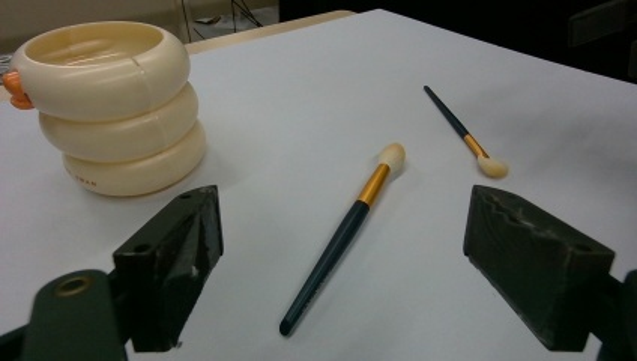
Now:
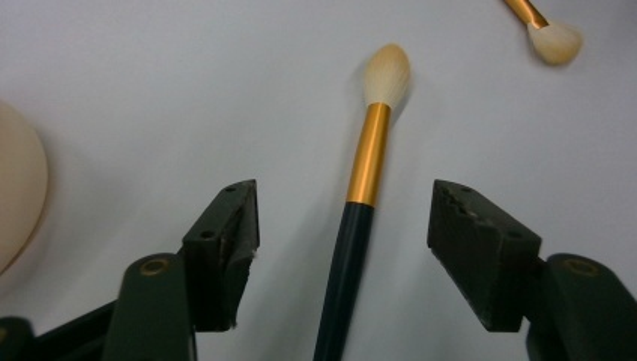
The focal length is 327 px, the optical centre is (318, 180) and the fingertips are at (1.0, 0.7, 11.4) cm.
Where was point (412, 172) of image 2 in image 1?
[396, 208]
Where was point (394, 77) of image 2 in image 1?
[395, 154]
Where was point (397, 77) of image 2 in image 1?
[397, 155]
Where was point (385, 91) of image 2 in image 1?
[389, 159]
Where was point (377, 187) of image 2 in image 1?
[374, 199]
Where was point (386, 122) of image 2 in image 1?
[386, 174]
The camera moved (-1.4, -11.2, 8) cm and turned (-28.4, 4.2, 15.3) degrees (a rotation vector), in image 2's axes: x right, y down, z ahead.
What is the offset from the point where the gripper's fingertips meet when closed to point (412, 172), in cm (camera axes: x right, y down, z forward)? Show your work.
In image 1: (396, 208)
Lens distortion: small
Corrected for the turn = (396, 208) rotated by (28.4, -4.2, -15.3) degrees = (359, 19)
Parallax in y = 19 − 172 = -153 px
Pixels from centre = 19 − 180 = -161 px
Depth = (focal length × move down − pixels from centre × move ahead) / parallax = (327 × (-11.2) − (-161) × 8) / (-153) = (-3662.4 − (-1288)) / (-153) = -2374.4 / (-153) = 15.5 cm
Right of the camera = (x − centre x) × depth / focal length = (412 − 318) × 15.5 / 327 = 4.5 cm
Down from the camera = (y − centre y) × depth / focal length = (172 − 180) × 15.5 / 327 = -0.4 cm
From the fingertips = (right, down, depth) − fingertips = (4.5, -0.4, 15.5) − (1.0, 0.7, 11.4) = (3.5, -1.1, 4.1) cm
Is that point where the fingertips would close? no
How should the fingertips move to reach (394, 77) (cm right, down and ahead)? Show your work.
In image 1: (395, 154)
Lens distortion: small
Corrected for the turn = (395, 154) rotated by (28.4, -4.2, -15.3) degrees = (347, -50)
Parallax in y = -50 − 77 = -127 px
Pixels from centre = -50 − 180 = -230 px
Depth = (focal length × move down − pixels from centre × move ahead) / parallax = (327 × (-11.2) − (-230) × 8) / (-127) = (-3662.4 − (-1840)) / (-127) = -1822.4 / (-127) = 14.3 cm
Right of the camera = (x − centre x) × depth / focal length = (394 − 318) × 14.3 / 327 = 3.3 cm
Down from the camera = (y − centre y) × depth / focal length = (77 − 180) × 14.3 / 327 = -4.5 cm
From the fingertips = (right, down, depth) − fingertips = (3.3, -4.5, 14.3) − (1.0, 0.7, 11.4) = (2.3, -5.2, 2.9) cm
Is that point where the fingertips would close? no
